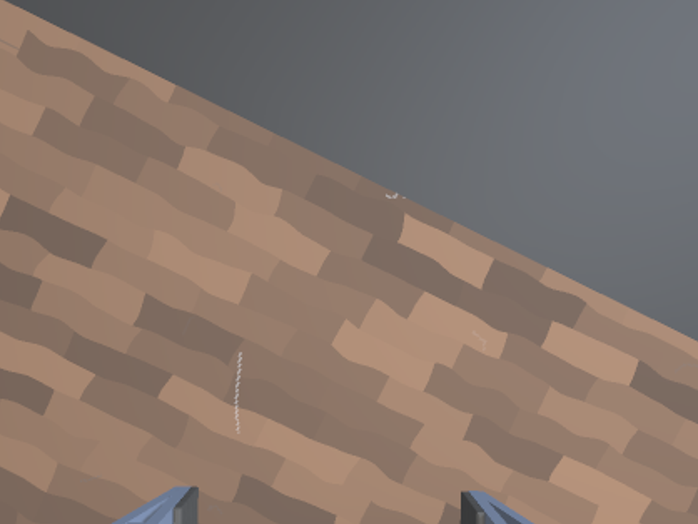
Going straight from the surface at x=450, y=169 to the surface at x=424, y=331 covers 56 mm.
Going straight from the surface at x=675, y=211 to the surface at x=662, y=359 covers 52 mm.
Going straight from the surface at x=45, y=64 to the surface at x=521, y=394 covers 193 mm.
